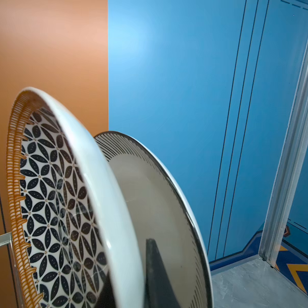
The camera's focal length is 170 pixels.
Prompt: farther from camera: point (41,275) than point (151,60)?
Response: No.

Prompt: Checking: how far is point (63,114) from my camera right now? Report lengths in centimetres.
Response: 7.4 centimeters.

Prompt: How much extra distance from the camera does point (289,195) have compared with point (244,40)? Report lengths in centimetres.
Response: 18.2 centimeters.

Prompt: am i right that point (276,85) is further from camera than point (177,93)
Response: Yes.

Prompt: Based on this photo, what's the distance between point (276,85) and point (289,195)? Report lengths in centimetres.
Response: 34.3 centimeters.

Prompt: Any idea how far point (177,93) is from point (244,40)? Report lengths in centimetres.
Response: 22.0 centimeters.

